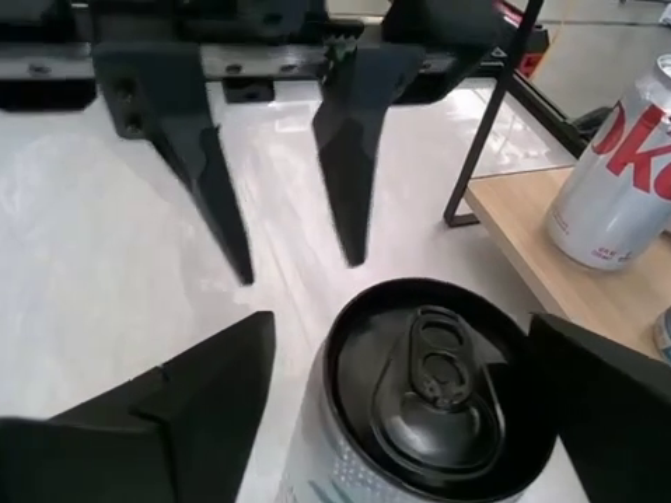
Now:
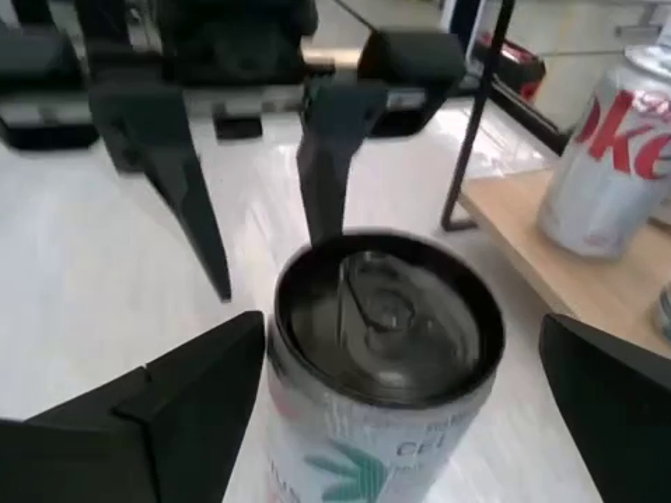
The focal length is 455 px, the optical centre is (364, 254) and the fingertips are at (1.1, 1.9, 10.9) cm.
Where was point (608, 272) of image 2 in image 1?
[612, 282]
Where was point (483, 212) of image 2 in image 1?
[489, 211]
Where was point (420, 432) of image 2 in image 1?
out of view
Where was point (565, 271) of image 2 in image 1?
[567, 278]
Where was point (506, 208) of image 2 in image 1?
[512, 208]
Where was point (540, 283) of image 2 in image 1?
[543, 293]
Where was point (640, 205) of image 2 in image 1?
[655, 222]
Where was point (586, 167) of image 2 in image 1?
[602, 179]
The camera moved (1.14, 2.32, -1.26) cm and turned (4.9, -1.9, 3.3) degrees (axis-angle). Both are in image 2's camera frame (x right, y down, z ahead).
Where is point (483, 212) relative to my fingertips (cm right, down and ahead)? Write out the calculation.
Same point in image 1: (489, 211)
Lens distortion: small
Corrected for the turn = (489, 211) rotated by (-4.9, 1.9, -3.3) degrees = (503, 242)
Parallax in y = 242 - 212 = 30 px
Pixels from centre = 242 - 254 = -12 px
Depth = (focal length × move down - pixels from centre × move ahead) / parallax = (455 × 2.32 - (-12) × (-1.26)) / 30 = (1055.6 - 15.12) / 30 = 1040.48 / 30 = 34.7 cm
Right of the camera = (x - centre x) × depth / focal length = (483 - 364) × 34.7 / 455 = 9.1 cm
Down from the camera = (y - centre y) × depth / focal length = (212 - 254) × 34.7 / 455 = -3.2 cm
Offset = (right, down, depth) - fingertips = (9.1, -3.2, 34.7) - (1.1, 1.9, 10.9) = (8.0, -5.1, 23.8) cm
Would closing now pinch that exact spot? no
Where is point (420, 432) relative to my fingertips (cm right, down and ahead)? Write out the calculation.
Same point in image 1: out of view, so can't triangulate
Estimated depth ≈ 9.3 cm
Right of the camera = (x - centre x) × depth / focal length = (420 - 364) × 9.3 / 455 = 1.1 cm
Down from the camera = (y - centre y) × depth / focal length = (432 - 254) × 9.3 / 455 = 3.6 cm
Offset = (right, down, depth) - fingertips = (1.1, 3.6, 9.3) - (1.1, 1.9, 10.9) = (0.0, 1.7, -1.6) cm
Would closing now pinch that exact spot? maybe
